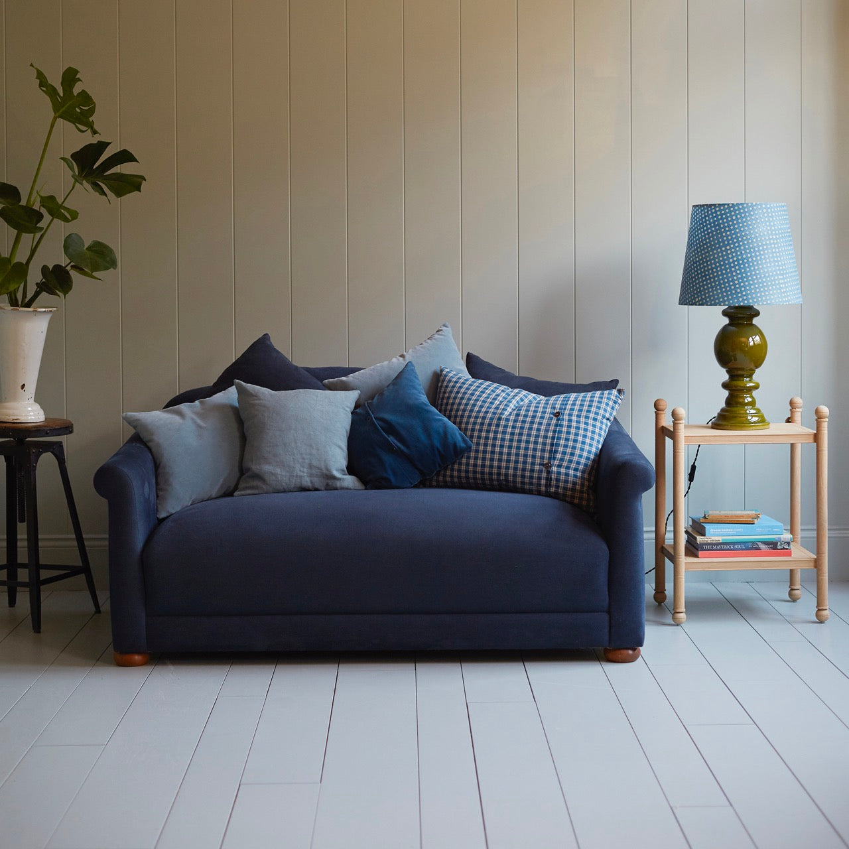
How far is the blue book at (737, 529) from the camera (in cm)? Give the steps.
Edge pixels: (692, 527), (782, 524)
True span ≈ 31.9 cm
Span in pixels = √((782 - 692)² + (527 - 524)²) = 90 px
Focal length ≈ 940 px
Distance = focal length × true span / span in pixels = 940 × 31.9 / 90 = 333.2 cm
